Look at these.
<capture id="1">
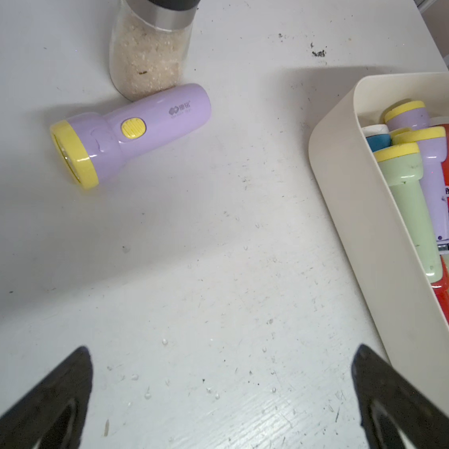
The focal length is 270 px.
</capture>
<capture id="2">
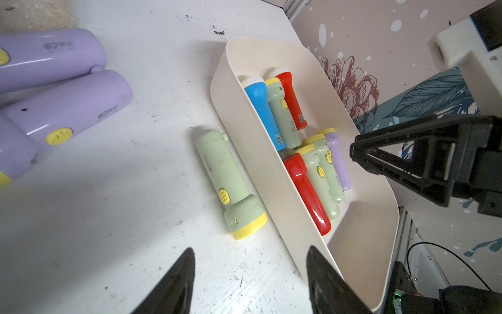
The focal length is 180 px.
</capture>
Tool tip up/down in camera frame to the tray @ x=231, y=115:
up
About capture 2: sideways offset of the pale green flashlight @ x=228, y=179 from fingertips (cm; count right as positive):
-2.4
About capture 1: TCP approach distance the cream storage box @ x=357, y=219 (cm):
15.8
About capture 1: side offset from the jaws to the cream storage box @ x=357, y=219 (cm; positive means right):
+12.9
